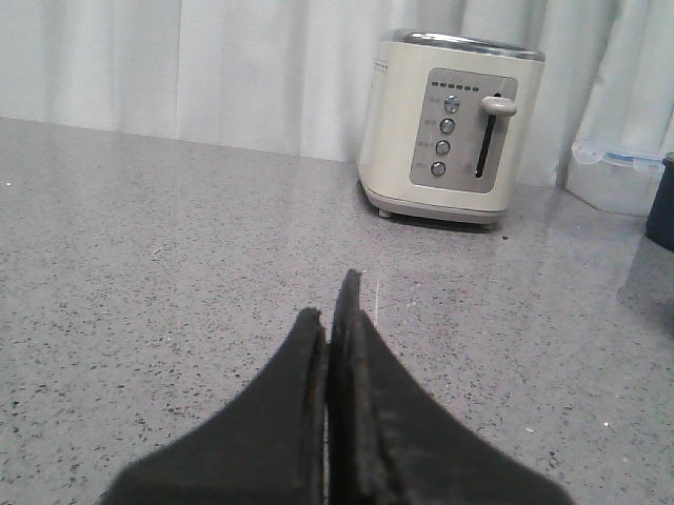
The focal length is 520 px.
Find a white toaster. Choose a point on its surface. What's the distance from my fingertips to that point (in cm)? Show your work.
Where the fingertips would meet: at (335, 378), depth ~ 11.6 cm
White toaster: at (450, 105), depth ~ 47.5 cm
Forward = object depth - fingertip depth = 47.5 - 11.6 = 35.9 cm
Right of the fingertips ~ 10.3 cm
Down from the fingertips ~ -14.8 cm
Straight-line distance = sqrt(forward**2 + right**2 + down**2) = sqrt(35.9**2 + 10.3**2 + (-14.8)**2) = 40.2 cm
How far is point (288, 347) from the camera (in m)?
0.092
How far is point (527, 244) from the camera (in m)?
0.513
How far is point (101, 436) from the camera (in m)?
0.217
